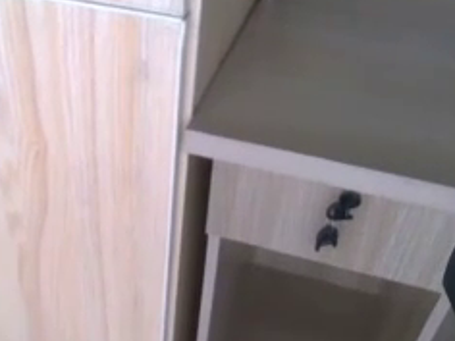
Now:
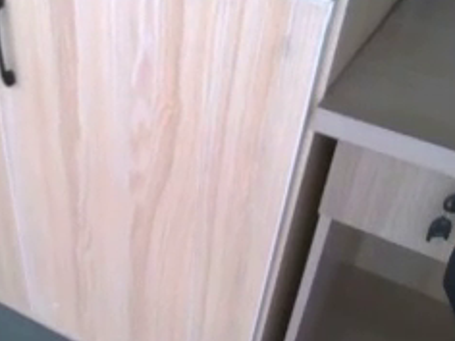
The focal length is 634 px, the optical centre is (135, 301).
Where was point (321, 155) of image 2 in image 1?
[198, 176]
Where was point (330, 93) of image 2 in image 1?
[198, 113]
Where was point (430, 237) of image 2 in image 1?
[319, 246]
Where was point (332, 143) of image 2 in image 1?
[208, 163]
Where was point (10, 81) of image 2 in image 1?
out of view
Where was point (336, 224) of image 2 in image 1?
[225, 242]
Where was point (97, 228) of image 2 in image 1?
out of view
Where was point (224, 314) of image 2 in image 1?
out of view
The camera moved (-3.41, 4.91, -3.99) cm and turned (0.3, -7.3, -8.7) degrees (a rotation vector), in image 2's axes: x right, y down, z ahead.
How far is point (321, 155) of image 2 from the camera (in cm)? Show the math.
In image 1: (198, 176)
Lens distortion: small
Without the rotation = (198, 176) rotated by (-0.3, 7.3, 8.7) degrees = (299, 194)
Shift in y = 194 - 155 = 39 px
Pixels from centre = 194 - 301 = -107 px
Depth = (focal length * move down - pixels from centre * move ahead) / shift = (634 * 4.91 - (-107) * (-3.99)) / 39 = (3112.94 - 426.93) / 39 = 2686.01 / 39 = 68.9 cm
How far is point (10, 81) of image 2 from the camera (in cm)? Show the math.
In image 1: out of view, so can't triangulate
Depth by eye: about 79.4 cm
